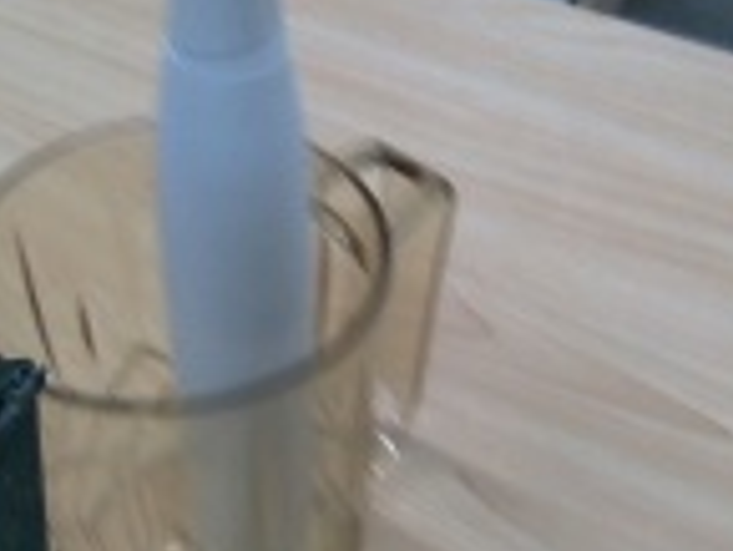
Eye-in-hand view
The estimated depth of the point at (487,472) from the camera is 11.1 inches.
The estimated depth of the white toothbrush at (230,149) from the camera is 6.1 inches.
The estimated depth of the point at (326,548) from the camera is 8.6 inches.
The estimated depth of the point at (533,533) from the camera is 10.6 inches.
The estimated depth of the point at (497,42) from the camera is 17.3 inches.
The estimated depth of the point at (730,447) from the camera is 11.5 inches.
